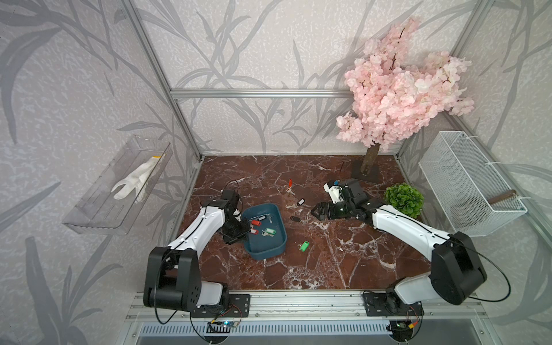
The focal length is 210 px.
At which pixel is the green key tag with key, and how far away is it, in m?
(303, 247), 0.888 m
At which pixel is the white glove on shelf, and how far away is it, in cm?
(139, 180), 64.4 cm
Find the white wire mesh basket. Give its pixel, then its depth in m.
(479, 203), 0.617 m
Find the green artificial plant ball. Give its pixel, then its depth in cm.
(404, 197), 87.7 cm
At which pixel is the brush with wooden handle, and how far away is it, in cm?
(513, 193), 60.6 cm
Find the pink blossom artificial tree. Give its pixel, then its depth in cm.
(395, 90), 62.9 cm
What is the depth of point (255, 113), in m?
1.065
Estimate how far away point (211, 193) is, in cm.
106.5
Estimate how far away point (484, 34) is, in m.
0.739
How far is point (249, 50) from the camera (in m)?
0.847
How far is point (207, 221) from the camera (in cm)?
55.0
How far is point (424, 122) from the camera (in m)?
0.725
